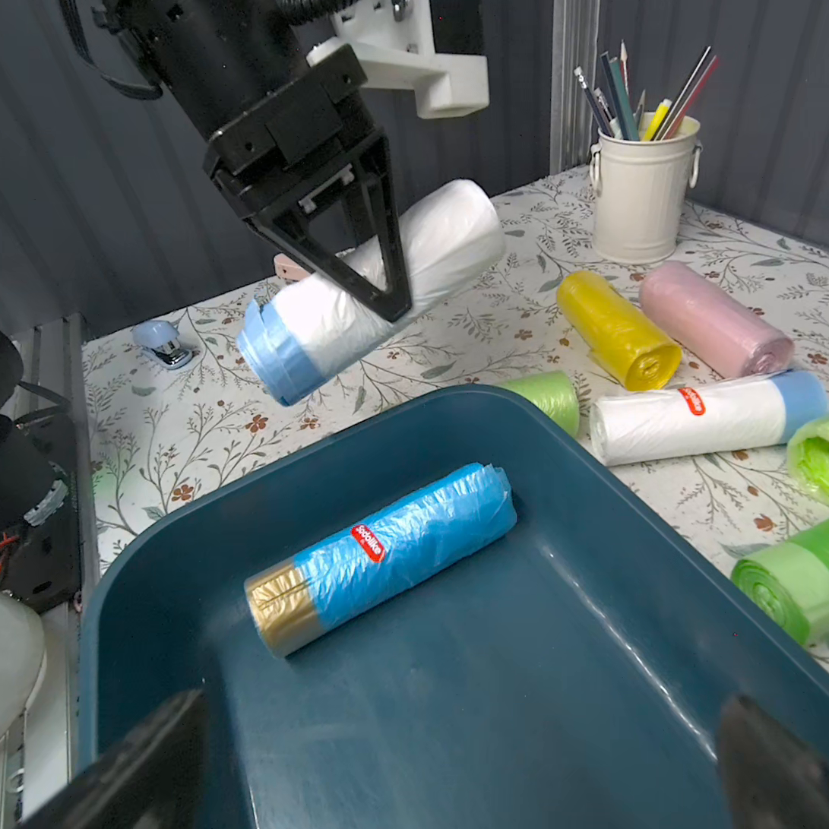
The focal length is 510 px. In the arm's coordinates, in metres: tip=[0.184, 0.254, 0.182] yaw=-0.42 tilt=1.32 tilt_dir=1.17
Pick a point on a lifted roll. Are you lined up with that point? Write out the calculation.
Lifted roll: pixel (437, 249)
Spot straight below the gripper: below the image
Offset right in the image ≈ -0.017 m
Offset up in the image ≈ 0.215 m
Image right, in the arm's axes = (cos(yaw), sin(yaw)) = (cos(-0.42), sin(-0.42)) = (0.913, -0.408)
Image up, in the arm's axes = (-sin(yaw), cos(yaw)) = (0.408, 0.913)
Move = offset right × image right + offset up × image up = -0.017 × (0.913, -0.408) + 0.215 × (0.408, 0.913) = (0.072, 0.203) m
Goal = tip + move = (0.184, 0.254) + (0.072, 0.203) = (0.256, 0.457) m
Length of the move = √(0.072² + 0.203²) = 0.215 m
Lined up (within 0.02 m)? 0.215 ≥ 0.02, so no
